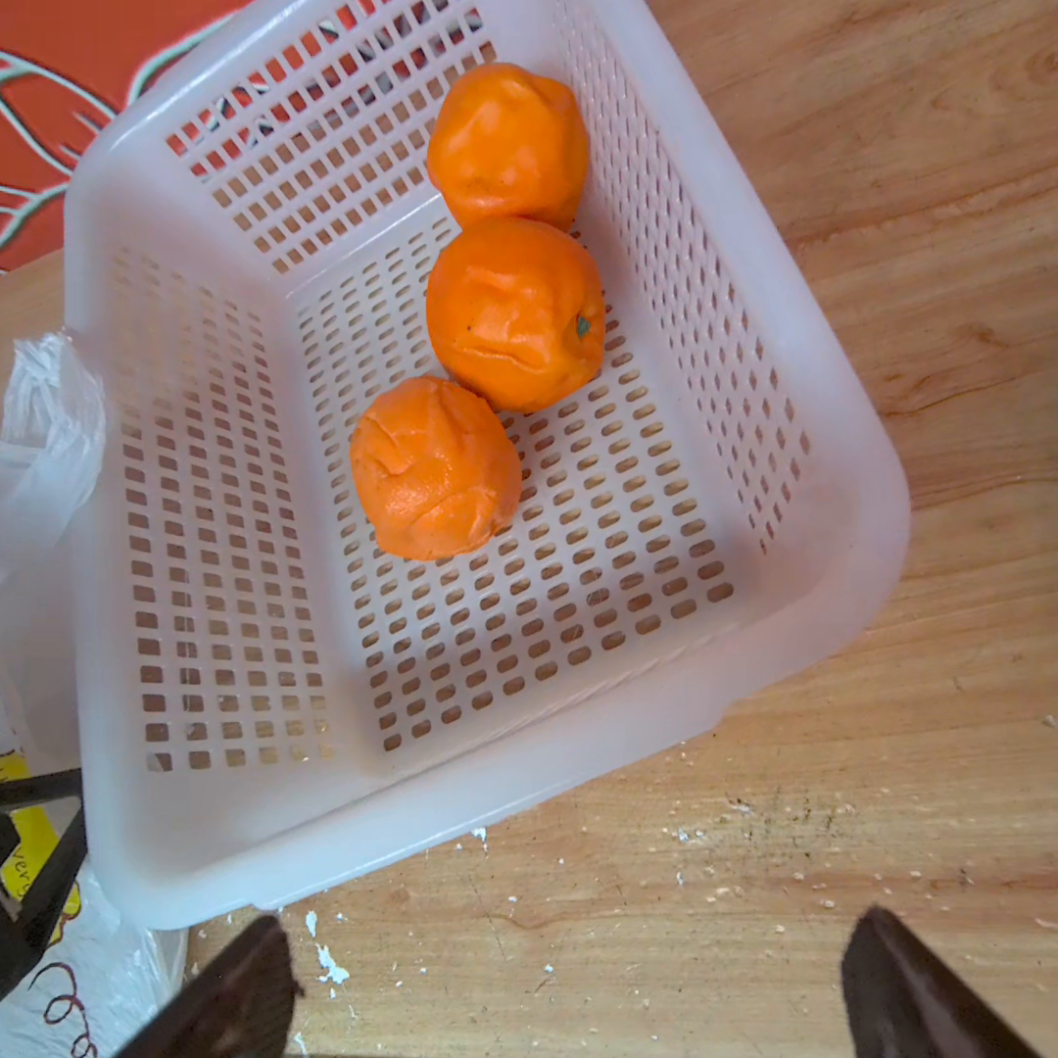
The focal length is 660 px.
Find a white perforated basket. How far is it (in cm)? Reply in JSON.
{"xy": [448, 816], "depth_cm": 17.3}
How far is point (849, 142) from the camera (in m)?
0.303
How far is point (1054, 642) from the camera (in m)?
0.228
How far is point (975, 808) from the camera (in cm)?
22.3
